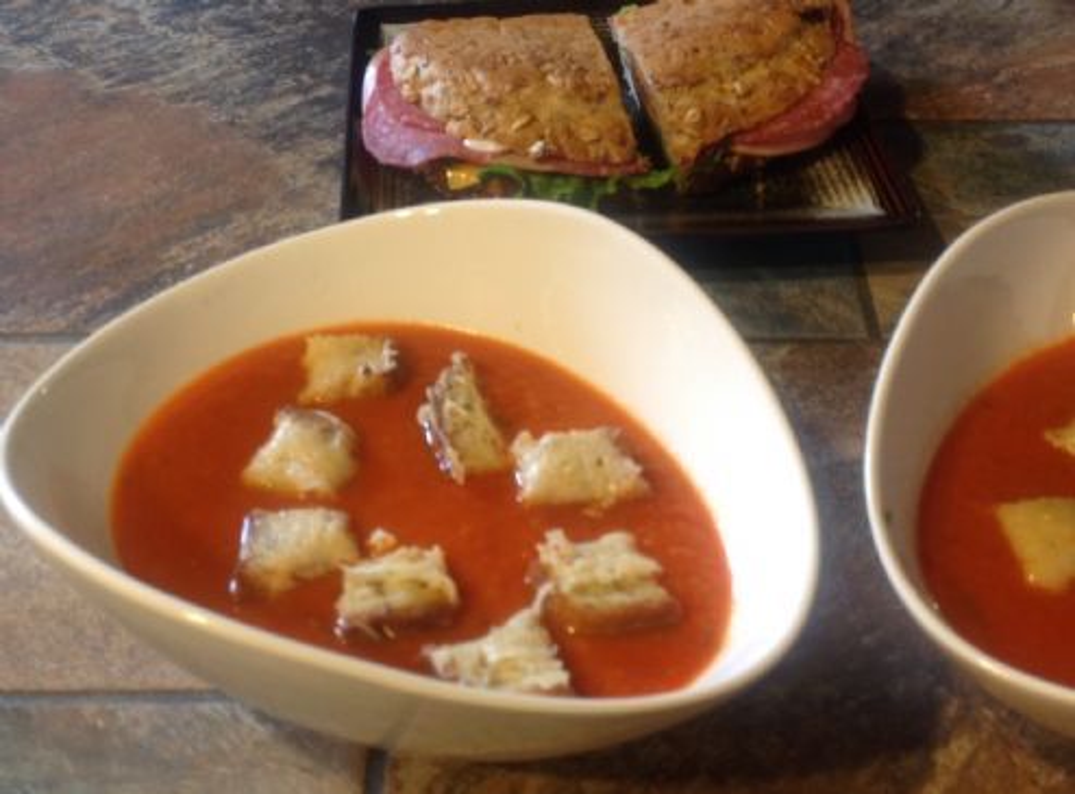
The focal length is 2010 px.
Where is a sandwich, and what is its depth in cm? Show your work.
Pixel: (501, 107)
Edge pixels: (364, 85), (632, 127)
Apparent span = sqrt((632 - 364)^2 + (127 - 85)^2) = 271 px
Physical span: about 9.6 cm
Distance = focal length * physical span / apparent span = 2010 * 9.6 / 271 = 71.2 cm
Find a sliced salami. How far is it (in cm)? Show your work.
Pixel: (434, 142)
Edge pixels: (362, 112), (643, 170)
Apparent span = sqrt((643 - 362)^2 + (170 - 112)^2) = 287 px
Physical span: about 10.1 cm
Distance = focal length * physical span / apparent span = 2010 * 10.1 / 287 = 70.7 cm
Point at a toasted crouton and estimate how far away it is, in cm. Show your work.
Pixel: (505, 658)
Edge pixels: (427, 658), (558, 658)
Apparent span = 558 - 427 = 131 px
Physical span: about 3.2 cm
Distance = focal length * physical span / apparent span = 2010 * 3.2 / 131 = 49.1 cm
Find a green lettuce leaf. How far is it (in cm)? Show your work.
Pixel: (575, 183)
Edge pixels: (479, 177), (671, 183)
Apparent span = sqrt((671 - 479)^2 + (183 - 177)^2) = 192 px
Physical span: about 6.6 cm
Distance = focal length * physical span / apparent span = 2010 * 6.6 / 192 = 69.1 cm
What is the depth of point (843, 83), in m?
0.731
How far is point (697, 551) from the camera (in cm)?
53.4
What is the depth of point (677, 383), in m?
0.565
